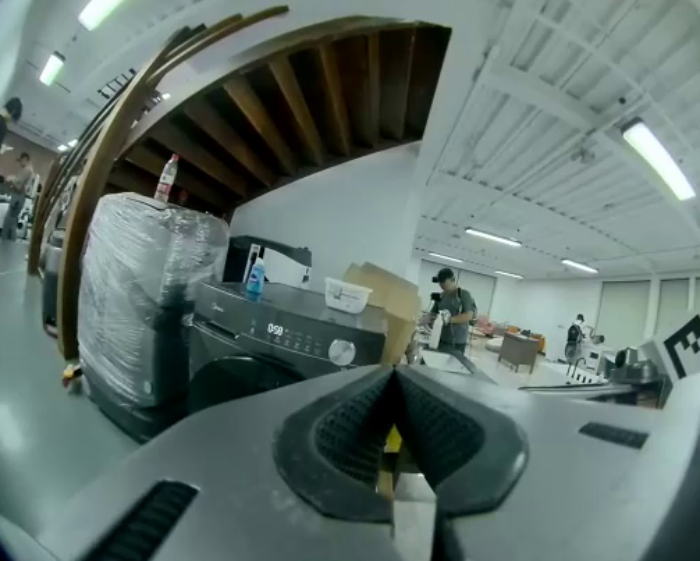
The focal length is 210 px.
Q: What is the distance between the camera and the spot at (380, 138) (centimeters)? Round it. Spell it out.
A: One hundred seventy-nine centimetres.
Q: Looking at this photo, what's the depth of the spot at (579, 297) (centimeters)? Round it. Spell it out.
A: Three hundred eighteen centimetres.
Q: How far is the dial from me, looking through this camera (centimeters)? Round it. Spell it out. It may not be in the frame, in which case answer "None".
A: Fifty-one centimetres.
